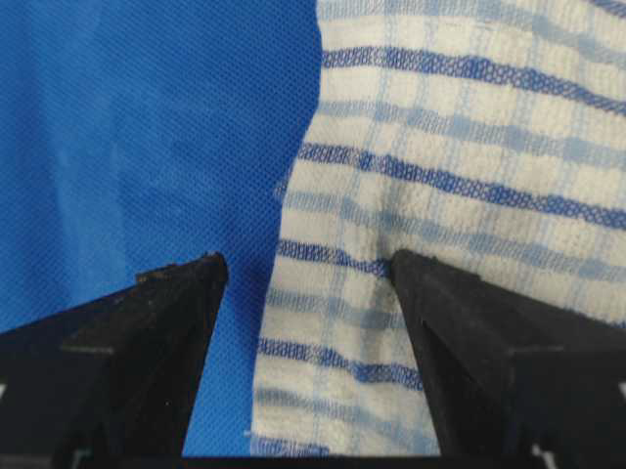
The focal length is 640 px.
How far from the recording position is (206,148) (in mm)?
171

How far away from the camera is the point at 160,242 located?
177mm

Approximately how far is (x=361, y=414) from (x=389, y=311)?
2.5 cm

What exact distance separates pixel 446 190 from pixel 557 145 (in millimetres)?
25

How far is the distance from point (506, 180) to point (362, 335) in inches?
1.87

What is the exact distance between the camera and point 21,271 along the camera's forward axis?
0.181 m

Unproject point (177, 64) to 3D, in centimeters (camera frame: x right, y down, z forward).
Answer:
(-3.6, -4.9, 17.3)

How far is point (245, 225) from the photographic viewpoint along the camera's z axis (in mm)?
169

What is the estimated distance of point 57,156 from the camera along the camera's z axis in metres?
0.181

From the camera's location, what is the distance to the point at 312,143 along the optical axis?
0.154 meters

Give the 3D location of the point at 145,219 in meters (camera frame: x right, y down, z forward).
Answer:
(-0.046, -0.007, 0.178)

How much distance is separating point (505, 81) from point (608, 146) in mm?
26

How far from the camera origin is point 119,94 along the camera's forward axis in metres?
0.179

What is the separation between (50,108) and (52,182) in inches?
0.83

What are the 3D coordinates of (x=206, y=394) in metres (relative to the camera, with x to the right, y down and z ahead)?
(-0.028, 0.041, 0.173)

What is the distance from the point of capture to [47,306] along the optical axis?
180 millimetres

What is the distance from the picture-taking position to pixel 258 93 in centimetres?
16.7

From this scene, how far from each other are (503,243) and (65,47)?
132mm
